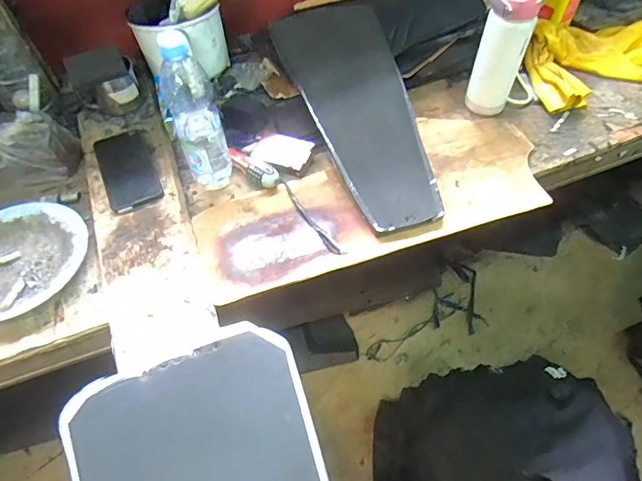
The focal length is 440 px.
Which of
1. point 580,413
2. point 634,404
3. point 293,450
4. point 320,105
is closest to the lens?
point 293,450

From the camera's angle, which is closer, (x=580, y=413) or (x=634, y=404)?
(x=580, y=413)

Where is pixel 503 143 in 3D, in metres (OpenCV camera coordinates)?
(0.317, -0.169, 0.752)

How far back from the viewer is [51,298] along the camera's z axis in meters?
0.61

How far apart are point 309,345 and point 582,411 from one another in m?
0.75

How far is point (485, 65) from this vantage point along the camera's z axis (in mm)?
742

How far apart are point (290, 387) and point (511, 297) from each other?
1152 mm

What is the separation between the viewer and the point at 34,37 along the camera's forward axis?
0.85 m

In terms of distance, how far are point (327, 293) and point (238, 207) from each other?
0.77 m

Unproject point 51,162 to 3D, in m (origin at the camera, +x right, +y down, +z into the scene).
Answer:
(-0.418, -0.121, 0.698)

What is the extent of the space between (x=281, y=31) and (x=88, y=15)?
1.297ft

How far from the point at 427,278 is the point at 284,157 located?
0.85 meters

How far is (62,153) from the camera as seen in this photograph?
714 mm

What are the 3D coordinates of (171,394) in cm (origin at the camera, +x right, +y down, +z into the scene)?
(-16.8, 17.4, 49.8)

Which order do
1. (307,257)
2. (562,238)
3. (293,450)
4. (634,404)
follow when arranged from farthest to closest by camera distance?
(562,238)
(634,404)
(307,257)
(293,450)

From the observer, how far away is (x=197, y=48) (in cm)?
79.0

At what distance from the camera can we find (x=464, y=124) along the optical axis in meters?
0.79

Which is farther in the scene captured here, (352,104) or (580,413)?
(580,413)

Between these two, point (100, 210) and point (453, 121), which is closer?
point (100, 210)

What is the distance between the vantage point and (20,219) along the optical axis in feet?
2.17

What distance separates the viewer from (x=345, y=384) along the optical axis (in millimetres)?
1312

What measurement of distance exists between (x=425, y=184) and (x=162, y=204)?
0.40m

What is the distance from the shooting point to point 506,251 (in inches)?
60.15
